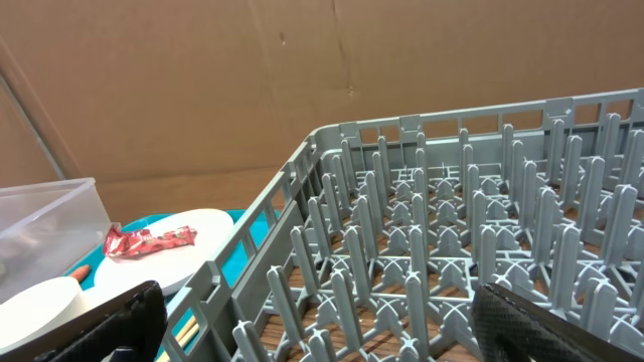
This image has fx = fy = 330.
how much further back is the point at (26, 268) compared to the point at (629, 107)
Answer in inches. Round it. 3
Estimate depth: the point at (261, 23). Answer in inches. Round it. 22
Which is nearest the camera out of the point at (475, 250) and the point at (113, 272)? point at (475, 250)
From this vantage point, how far off is the point at (264, 294) in inches? Round it. 13
Find the distance between the point at (261, 23) and the point at (629, 107). Answer in inches. Round it. 21
Could you estimate how far the point at (483, 60) is from the camera in inches? Round it. 20
For the log: distance between the point at (475, 250) and the point at (26, 268) in inches? Round it. 22
